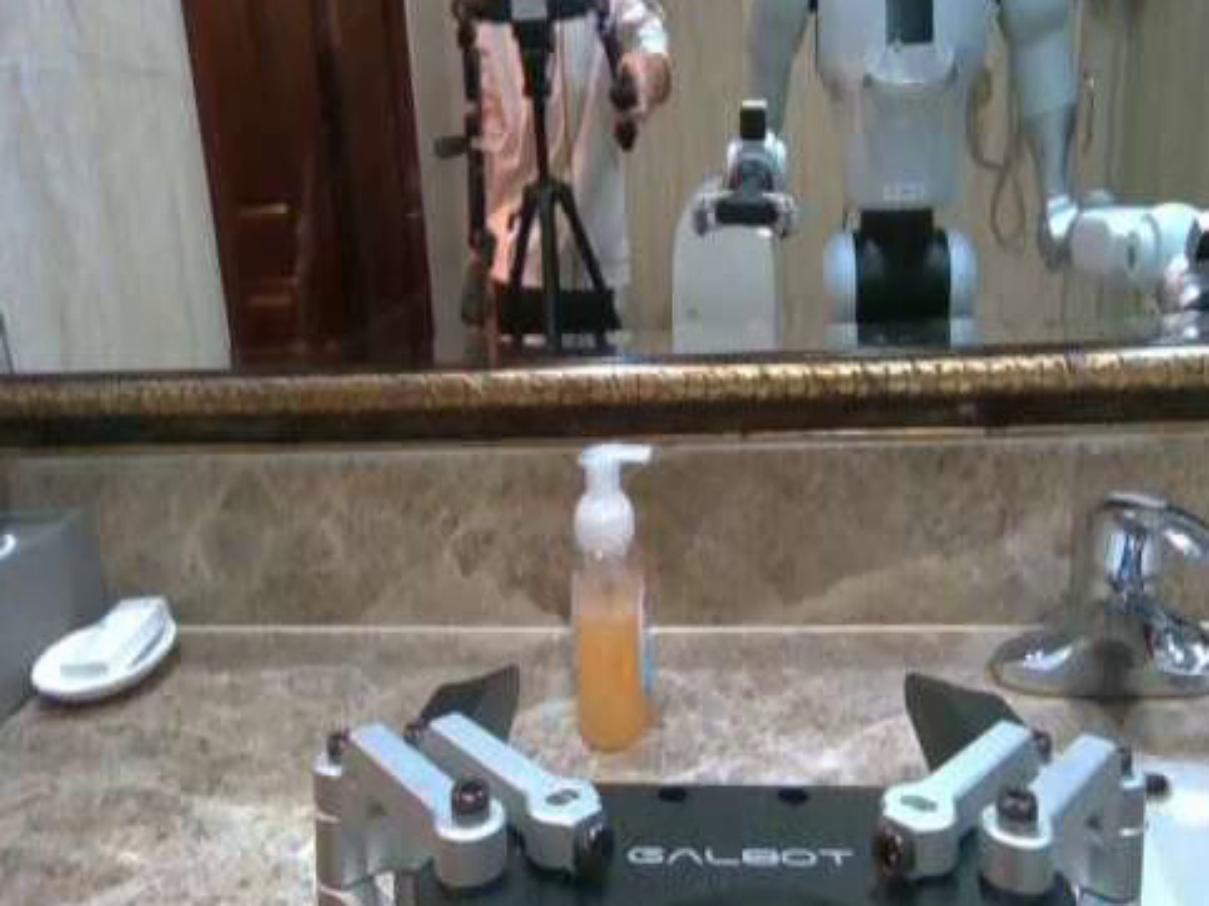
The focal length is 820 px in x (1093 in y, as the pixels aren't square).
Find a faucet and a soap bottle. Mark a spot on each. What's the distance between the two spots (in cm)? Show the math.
Faucet: at (1117, 641), depth ≈ 51.8 cm
Soap bottle: at (608, 578), depth ≈ 53.1 cm
Gap in the image plane ≈ 32.8 cm
Depth gap = 53.1 - 51.8 = 1.3 cm
Total distance = √(gap in the image plane² + depth gap²) = √(32.8² + 1.3²) = 32.8 cm
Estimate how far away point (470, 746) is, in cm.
13.9
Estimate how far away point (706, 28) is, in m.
2.851
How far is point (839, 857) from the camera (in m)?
0.120
